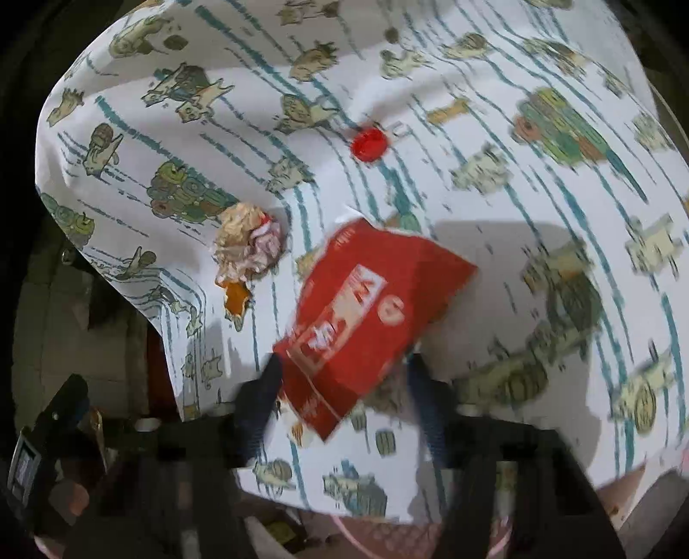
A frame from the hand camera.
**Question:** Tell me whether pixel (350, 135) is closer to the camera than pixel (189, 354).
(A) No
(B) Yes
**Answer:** B

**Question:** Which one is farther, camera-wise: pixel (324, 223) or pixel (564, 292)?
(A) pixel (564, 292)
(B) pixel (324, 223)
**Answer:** B

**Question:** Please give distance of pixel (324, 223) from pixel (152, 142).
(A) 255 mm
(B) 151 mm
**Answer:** B

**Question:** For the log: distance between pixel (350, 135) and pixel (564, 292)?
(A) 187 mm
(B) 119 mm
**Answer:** A

